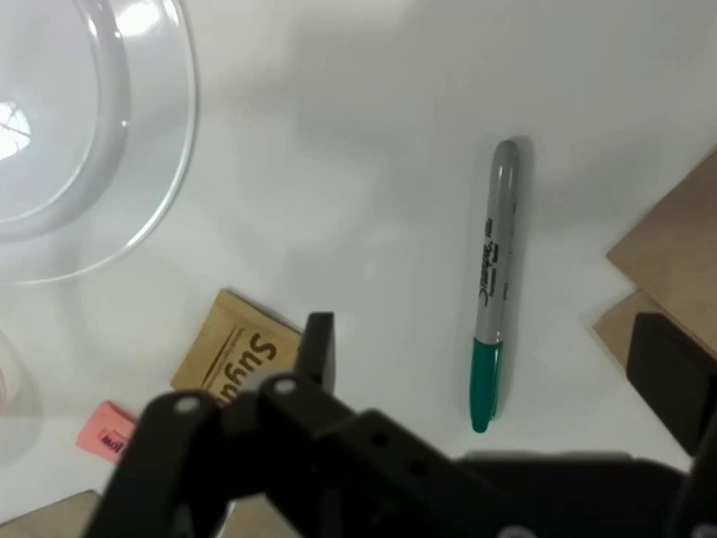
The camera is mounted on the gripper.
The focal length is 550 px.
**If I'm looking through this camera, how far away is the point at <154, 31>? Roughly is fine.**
21 cm

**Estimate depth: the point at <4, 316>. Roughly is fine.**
26 cm

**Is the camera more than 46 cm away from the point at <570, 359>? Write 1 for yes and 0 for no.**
0

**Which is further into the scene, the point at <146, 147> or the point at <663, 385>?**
the point at <146, 147>

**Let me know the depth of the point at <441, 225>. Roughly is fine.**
23 cm

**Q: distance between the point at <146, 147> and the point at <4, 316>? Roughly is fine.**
11 cm

